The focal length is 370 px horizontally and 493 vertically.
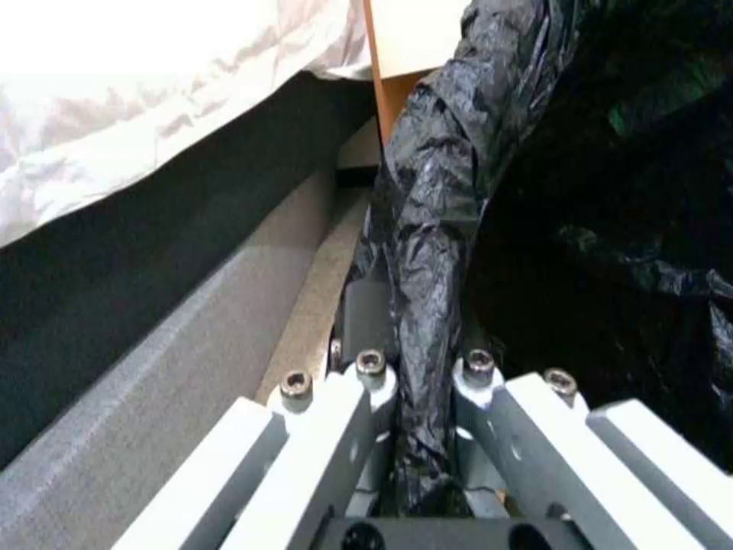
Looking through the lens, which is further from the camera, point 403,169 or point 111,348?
point 111,348

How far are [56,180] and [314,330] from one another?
0.446 m

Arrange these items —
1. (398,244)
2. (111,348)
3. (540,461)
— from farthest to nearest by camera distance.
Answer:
(111,348) → (398,244) → (540,461)

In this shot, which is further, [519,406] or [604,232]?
[604,232]

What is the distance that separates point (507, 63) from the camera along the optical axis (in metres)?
0.120

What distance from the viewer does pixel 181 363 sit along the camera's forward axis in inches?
17.04

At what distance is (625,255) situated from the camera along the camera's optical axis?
0.208 meters

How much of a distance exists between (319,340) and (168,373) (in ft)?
0.939

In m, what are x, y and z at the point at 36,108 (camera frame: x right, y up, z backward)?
(-0.233, 0.088, -0.261)

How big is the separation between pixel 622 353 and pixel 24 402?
0.449 m

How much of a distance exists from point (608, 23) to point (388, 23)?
0.570 meters

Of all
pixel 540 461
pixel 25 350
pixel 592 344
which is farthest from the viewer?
pixel 25 350

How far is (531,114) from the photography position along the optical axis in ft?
0.423

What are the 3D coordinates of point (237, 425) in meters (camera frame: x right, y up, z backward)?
(-0.027, -0.024, -0.079)

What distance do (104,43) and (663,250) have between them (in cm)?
40.9

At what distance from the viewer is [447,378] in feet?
0.314

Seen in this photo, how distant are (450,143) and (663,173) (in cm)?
13.6

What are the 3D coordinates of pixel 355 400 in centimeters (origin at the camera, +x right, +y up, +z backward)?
(-0.2, -2.1, -8.3)

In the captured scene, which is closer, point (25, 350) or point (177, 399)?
point (25, 350)

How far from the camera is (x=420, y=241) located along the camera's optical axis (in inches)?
4.21

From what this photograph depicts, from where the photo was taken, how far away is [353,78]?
2.338 ft

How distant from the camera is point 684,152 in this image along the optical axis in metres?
0.172

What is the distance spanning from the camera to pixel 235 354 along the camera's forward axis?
1.756 ft
